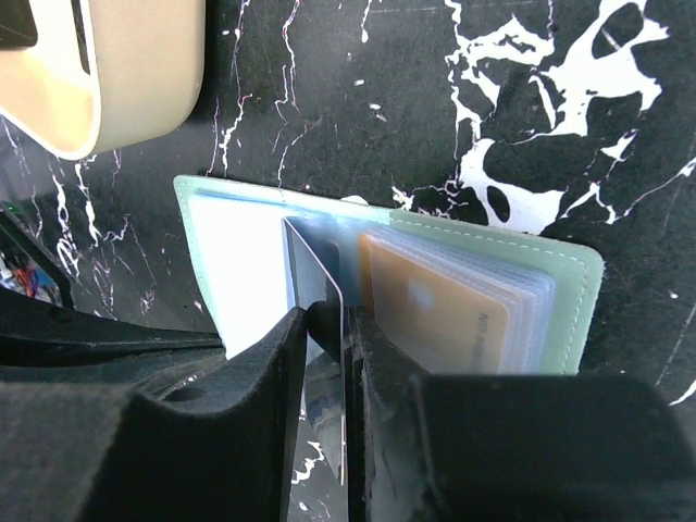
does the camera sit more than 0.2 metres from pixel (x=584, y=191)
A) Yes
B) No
B
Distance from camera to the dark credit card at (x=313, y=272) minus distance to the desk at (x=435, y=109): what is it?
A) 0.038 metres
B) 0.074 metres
A
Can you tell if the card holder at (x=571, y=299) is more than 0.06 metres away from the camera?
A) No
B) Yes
B
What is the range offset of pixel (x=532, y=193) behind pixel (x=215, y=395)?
0.032 metres
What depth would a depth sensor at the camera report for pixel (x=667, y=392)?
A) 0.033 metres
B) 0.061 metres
A
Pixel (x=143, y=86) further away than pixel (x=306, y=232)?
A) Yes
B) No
B
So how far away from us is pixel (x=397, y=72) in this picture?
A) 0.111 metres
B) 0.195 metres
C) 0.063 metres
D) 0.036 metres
A
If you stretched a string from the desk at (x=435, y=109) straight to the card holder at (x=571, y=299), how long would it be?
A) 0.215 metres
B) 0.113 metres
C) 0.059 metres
C
